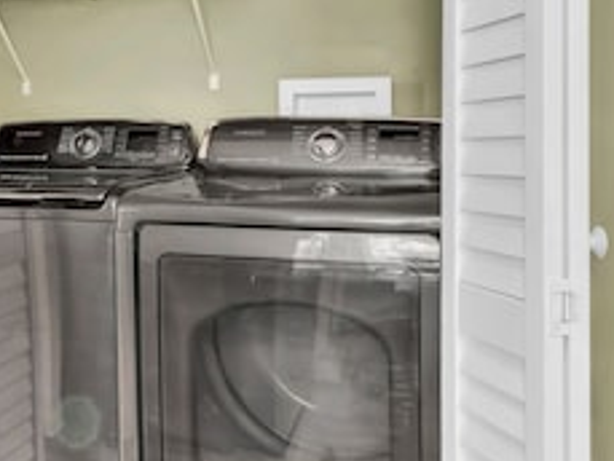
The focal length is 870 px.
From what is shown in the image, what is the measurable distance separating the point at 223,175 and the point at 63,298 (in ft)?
1.77

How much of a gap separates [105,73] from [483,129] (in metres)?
1.26

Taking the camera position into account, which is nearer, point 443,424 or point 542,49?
point 542,49

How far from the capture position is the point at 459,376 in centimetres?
165

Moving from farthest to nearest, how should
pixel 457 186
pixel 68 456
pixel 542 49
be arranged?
1. pixel 68 456
2. pixel 457 186
3. pixel 542 49

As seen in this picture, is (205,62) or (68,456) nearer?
(68,456)

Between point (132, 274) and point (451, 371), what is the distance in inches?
26.3

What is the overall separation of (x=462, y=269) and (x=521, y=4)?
0.47 meters

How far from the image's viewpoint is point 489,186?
155 centimetres

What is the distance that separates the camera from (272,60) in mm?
2333

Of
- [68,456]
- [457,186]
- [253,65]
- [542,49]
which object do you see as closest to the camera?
[542,49]

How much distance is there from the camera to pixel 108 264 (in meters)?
1.88

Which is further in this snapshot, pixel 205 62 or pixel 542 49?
pixel 205 62

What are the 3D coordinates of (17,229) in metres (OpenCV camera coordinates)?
(-0.66, 0.00, 1.92)

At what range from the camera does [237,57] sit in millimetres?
2350

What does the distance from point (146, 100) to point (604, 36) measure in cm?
123

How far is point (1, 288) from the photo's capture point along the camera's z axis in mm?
1938

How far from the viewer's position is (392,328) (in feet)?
5.68

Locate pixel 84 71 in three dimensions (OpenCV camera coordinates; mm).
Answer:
(-644, -462, 2430)

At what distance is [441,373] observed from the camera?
1.70 meters

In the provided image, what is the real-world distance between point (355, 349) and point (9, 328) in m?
0.80

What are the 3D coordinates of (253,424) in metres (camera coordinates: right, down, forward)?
(-0.12, 0.39, 1.81)

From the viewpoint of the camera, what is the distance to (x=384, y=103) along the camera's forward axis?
7.43ft
